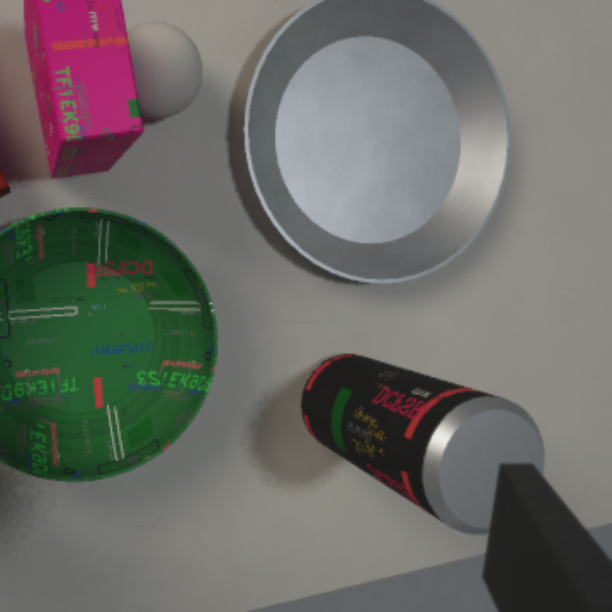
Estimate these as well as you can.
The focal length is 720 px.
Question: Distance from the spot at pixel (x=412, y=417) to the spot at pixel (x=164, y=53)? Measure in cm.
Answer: 18.7 cm

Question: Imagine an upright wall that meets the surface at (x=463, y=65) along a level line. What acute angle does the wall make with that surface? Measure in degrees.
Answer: 52 deg

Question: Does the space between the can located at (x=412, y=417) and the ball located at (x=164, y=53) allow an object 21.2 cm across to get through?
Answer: no

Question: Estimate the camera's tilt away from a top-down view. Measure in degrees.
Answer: 22 deg

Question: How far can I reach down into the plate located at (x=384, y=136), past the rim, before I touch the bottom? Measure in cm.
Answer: 1.5 cm

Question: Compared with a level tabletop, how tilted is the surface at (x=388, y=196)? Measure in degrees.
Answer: 0 deg

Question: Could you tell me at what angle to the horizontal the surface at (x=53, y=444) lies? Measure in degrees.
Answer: 55 deg

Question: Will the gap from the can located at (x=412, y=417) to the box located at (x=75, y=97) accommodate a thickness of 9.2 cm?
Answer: yes

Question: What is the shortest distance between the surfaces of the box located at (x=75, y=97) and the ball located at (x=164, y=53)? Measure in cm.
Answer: 0.7 cm

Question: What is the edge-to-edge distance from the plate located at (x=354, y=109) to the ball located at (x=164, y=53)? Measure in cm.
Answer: 2.5 cm

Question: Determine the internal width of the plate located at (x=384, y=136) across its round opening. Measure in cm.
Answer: 14.8 cm

